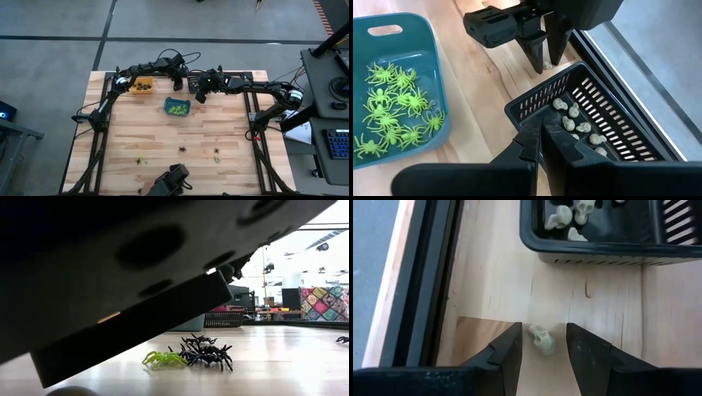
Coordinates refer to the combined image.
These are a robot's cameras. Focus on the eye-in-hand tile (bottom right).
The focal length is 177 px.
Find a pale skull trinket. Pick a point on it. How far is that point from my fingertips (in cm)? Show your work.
Where the fingertips would meet: pixel (545, 330), depth ≈ 11.0 cm
Pale skull trinket: pixel (542, 339), depth ≈ 11.0 cm
Ahead = object depth − fingertip depth = 11.0 − 11.0 = 0.0 cm
Right of the fingertips ≈ -0.2 cm
Down from the fingertips ≈ 0.6 cm
Distance = √(ahead² + right² + down²) = √(0.0² + (-0.2)² + 0.6²) = 0.6 cm
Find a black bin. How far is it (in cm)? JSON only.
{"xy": [598, 246], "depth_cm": 6.7}
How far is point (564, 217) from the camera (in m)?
0.112
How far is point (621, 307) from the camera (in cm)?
11.8
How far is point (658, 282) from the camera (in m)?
0.122
